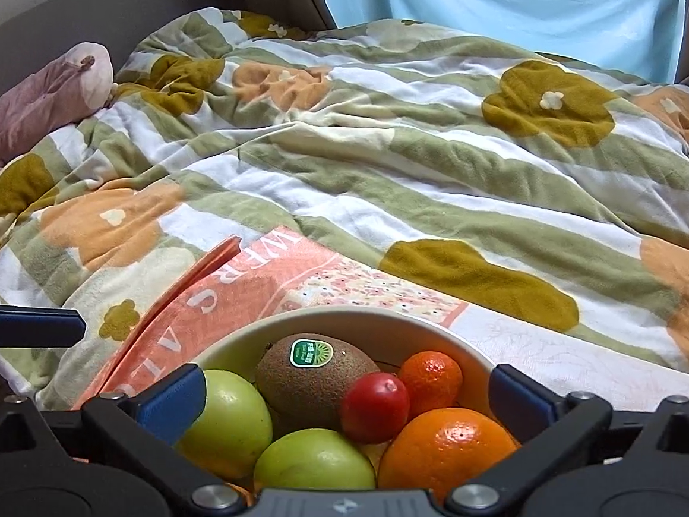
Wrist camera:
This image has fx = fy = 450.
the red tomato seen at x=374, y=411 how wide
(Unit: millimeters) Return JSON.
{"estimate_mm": 29}

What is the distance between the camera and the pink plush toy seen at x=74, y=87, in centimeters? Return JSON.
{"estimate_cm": 78.2}

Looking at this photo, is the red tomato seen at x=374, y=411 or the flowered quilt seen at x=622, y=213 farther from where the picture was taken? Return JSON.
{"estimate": "flowered quilt"}

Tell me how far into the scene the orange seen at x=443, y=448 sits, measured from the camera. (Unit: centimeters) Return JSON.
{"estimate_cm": 15.9}

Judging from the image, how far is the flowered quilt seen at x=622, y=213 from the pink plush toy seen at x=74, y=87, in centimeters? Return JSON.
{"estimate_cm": 106.7}

